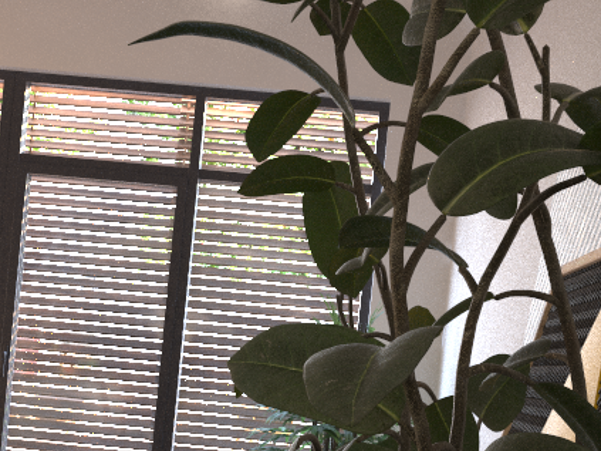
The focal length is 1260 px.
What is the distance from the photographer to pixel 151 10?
25.3 feet

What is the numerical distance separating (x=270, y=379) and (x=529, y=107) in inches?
148

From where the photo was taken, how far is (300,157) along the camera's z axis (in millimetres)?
1789

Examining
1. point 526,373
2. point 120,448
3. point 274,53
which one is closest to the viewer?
point 274,53

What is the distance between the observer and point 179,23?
0.99 m

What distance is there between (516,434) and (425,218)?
6487 mm

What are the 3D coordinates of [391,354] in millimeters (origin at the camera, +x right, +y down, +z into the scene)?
(67, 95, 920)

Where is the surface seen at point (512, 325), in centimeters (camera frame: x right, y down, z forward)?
(75, 36, 451)

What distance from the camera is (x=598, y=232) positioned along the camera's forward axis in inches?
115

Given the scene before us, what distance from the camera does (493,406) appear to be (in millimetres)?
2029

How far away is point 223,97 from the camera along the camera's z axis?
7734 mm

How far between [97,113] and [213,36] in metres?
6.92

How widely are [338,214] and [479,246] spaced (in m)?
3.81

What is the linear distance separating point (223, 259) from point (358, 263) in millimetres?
6117

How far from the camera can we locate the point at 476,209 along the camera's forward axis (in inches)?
41.4

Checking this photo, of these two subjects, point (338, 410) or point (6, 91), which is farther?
point (6, 91)

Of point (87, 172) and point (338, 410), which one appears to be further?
point (87, 172)

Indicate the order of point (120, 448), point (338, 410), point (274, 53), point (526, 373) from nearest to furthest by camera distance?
1. point (338, 410)
2. point (274, 53)
3. point (526, 373)
4. point (120, 448)

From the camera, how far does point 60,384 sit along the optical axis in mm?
7634

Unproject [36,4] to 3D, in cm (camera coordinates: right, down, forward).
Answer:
(-159, -131, 773)

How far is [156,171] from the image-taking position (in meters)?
7.70

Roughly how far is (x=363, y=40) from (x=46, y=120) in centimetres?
599

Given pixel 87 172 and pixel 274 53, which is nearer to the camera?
pixel 274 53
